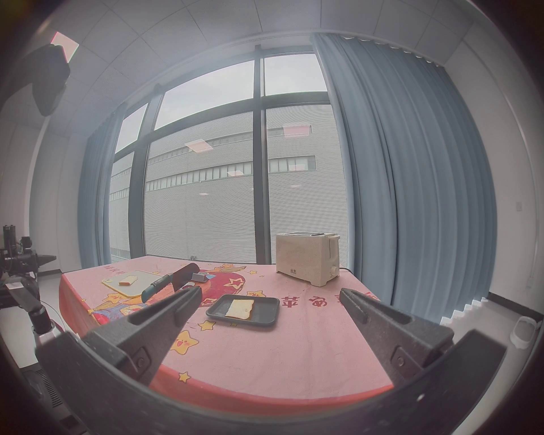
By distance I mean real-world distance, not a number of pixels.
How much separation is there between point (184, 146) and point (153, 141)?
1.945 feet

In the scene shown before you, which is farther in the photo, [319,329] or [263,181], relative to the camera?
[263,181]

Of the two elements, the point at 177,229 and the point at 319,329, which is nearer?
the point at 319,329

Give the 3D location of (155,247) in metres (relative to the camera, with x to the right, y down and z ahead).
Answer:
(-1.258, 0.316, 1.343)

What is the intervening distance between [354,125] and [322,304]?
949mm

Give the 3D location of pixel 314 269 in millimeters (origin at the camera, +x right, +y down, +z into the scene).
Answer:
(137, 164, 443)

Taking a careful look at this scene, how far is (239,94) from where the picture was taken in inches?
45.83

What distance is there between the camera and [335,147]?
96.5 cm

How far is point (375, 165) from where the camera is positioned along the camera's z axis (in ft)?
2.199

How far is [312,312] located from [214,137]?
57.23 inches

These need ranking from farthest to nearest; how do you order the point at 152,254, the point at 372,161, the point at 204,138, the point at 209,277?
the point at 152,254, the point at 204,138, the point at 372,161, the point at 209,277

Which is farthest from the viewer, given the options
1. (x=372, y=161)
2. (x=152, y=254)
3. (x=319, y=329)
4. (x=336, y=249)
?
(x=152, y=254)

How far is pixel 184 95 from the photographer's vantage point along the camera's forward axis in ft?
4.265

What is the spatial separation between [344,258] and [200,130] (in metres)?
1.677

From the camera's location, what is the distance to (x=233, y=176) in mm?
1175

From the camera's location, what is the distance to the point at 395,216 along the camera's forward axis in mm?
697

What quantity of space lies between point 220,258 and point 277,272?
771 mm

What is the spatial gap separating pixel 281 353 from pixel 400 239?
0.926 meters

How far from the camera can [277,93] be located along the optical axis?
104.0cm

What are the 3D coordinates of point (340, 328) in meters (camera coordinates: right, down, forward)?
(0.134, 0.214, 0.229)

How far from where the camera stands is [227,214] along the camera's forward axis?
1181mm

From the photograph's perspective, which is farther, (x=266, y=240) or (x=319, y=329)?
(x=266, y=240)

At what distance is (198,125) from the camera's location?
1.239m
